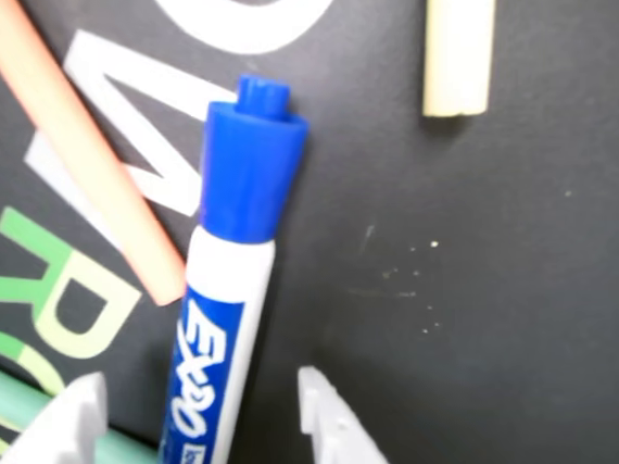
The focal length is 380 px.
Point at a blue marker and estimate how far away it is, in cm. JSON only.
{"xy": [254, 138], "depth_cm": 6.0}
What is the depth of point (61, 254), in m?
0.095
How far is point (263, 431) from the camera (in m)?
0.106
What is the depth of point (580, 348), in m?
0.085
